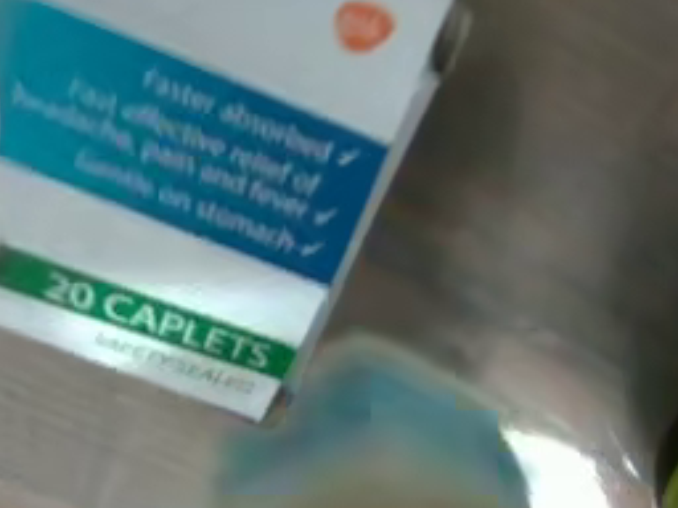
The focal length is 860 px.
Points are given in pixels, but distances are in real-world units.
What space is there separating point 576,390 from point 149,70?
8.6 centimetres

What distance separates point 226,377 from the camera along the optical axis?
0.293 feet

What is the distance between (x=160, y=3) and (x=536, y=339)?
0.078 m

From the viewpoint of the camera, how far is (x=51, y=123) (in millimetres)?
78

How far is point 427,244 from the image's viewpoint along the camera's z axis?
0.123 meters

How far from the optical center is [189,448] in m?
0.137

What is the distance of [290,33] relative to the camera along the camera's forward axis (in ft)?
0.248

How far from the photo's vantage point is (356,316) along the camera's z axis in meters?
0.128

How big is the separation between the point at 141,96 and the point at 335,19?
18 mm

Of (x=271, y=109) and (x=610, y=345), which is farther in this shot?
(x=610, y=345)

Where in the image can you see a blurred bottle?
(372, 477)

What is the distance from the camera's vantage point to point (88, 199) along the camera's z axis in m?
0.081

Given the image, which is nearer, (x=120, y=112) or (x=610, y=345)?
(x=120, y=112)

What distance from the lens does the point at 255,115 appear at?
0.078m

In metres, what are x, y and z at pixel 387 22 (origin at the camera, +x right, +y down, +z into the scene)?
(0.004, -0.020, 0.076)

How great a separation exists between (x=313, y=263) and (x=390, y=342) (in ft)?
0.159

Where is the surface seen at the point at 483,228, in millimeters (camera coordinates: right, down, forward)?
(21, -3, 122)

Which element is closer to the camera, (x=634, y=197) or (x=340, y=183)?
(x=340, y=183)
